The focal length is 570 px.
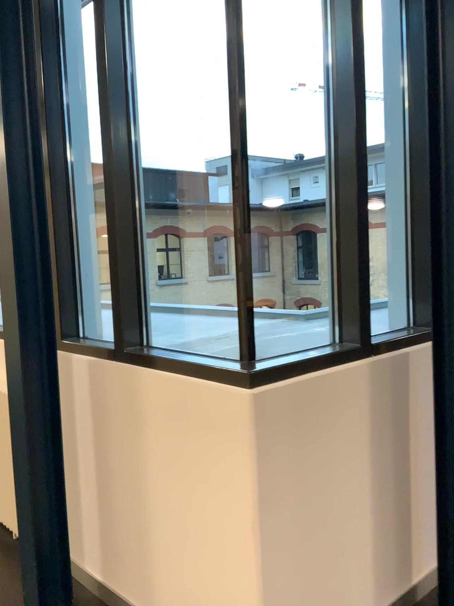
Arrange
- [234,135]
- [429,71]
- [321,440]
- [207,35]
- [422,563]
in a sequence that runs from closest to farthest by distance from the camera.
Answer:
[234,135] < [321,440] < [429,71] < [422,563] < [207,35]

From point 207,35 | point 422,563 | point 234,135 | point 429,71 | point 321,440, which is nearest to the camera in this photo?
point 234,135

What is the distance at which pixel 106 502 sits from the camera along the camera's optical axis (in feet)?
7.96

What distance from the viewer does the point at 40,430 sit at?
231 centimetres

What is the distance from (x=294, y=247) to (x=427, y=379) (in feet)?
2.45

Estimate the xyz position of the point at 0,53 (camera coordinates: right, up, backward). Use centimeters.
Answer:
(-91, 100, -224)

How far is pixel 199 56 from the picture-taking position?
441 cm

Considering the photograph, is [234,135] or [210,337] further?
[210,337]

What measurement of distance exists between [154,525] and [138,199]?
1265mm

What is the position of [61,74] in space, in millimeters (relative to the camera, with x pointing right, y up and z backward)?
(-762, 1051, -2578)

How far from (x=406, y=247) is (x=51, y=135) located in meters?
1.67

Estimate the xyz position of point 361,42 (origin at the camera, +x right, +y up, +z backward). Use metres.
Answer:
(0.49, 0.95, -2.05)

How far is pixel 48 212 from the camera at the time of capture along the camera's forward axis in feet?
8.19

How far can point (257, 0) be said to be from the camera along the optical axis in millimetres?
3670

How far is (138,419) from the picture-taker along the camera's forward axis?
85.5 inches

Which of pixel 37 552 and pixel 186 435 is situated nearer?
pixel 186 435

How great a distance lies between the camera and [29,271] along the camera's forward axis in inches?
90.6

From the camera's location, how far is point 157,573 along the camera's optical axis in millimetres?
2185

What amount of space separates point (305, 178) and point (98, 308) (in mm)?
1154

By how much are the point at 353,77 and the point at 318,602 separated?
1830 millimetres

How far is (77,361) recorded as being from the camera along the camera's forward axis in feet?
8.23

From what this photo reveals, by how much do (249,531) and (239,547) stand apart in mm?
77

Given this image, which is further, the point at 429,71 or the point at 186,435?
the point at 429,71
